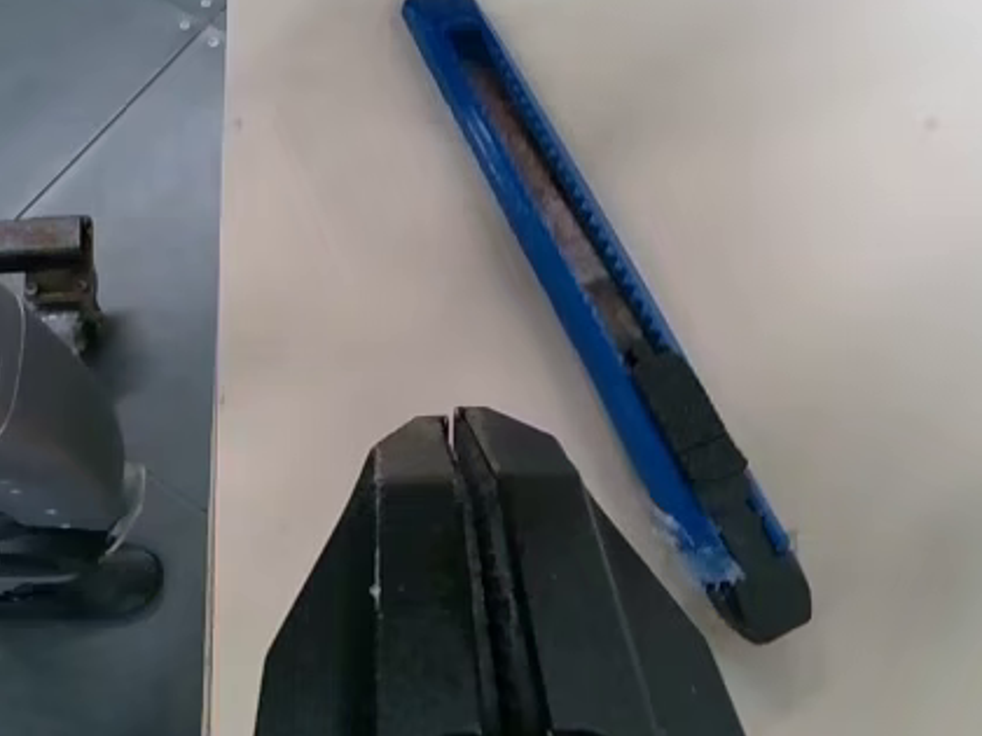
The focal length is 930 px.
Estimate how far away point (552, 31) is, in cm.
16.8
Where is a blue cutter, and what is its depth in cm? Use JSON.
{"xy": [718, 519], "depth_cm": 12.7}
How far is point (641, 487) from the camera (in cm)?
13.6
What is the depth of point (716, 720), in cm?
6.2
